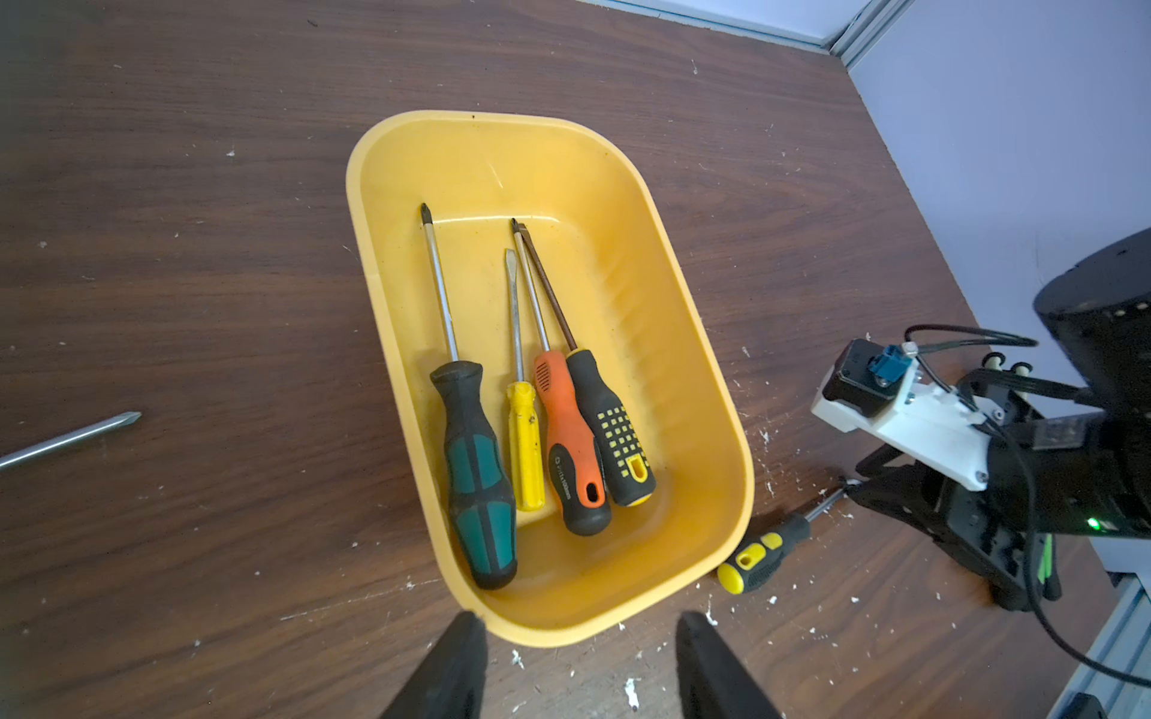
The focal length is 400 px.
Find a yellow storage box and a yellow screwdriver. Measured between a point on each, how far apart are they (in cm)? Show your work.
Yellow storage box: at (489, 168), depth ≈ 25.1 cm
Yellow screwdriver: at (525, 450), depth ≈ 22.0 cm
Gap across the image ≈ 16.2 cm
Depth gap = 25.1 - 22.0 = 3.1 cm
Distance = sqrt(gap across the image^2 + depth gap^2) = sqrt(16.2^2 + 3.1^2) = 16.5 cm
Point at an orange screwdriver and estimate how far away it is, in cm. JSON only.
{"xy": [573, 455], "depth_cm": 21.8}
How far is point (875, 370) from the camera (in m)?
0.233
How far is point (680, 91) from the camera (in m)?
0.422
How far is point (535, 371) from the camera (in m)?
0.245
